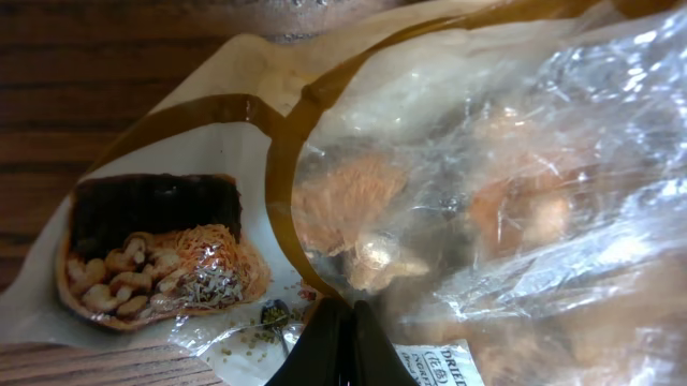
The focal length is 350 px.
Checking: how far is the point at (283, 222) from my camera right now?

Looks like 8.4 centimetres.

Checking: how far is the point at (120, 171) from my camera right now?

Looks like 6.8 centimetres.

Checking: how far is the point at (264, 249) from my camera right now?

Looks like 8.3 centimetres.

